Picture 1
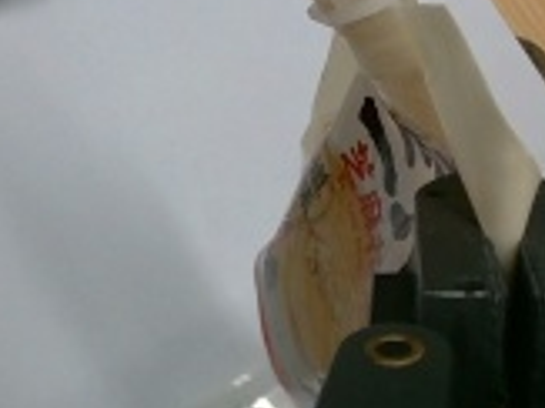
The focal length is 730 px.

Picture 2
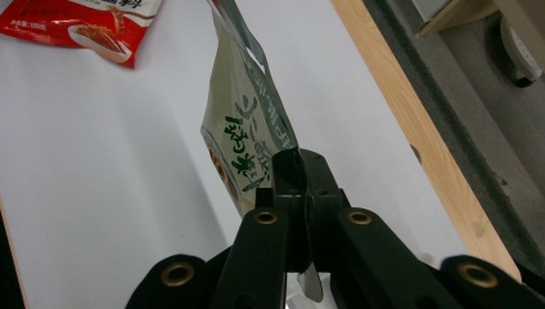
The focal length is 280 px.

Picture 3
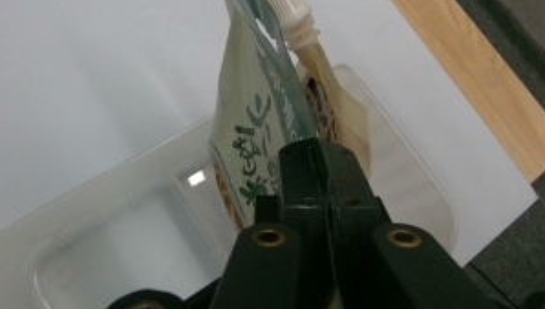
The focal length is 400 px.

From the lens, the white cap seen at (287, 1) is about 6.2 inches away.
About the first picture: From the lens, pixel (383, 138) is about 4.9 inches away.
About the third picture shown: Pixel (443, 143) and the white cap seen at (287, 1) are 9.3 inches apart.
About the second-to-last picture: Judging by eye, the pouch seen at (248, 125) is 5.7 inches from the camera.
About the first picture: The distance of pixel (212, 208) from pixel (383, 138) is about 9.3 inches.
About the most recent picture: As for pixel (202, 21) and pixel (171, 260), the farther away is pixel (202, 21).
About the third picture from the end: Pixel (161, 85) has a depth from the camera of 14.6 inches.
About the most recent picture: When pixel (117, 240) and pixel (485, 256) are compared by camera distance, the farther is pixel (485, 256).
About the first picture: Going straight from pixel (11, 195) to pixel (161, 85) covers 3.3 inches.
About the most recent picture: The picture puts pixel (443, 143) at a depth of 13.4 inches.
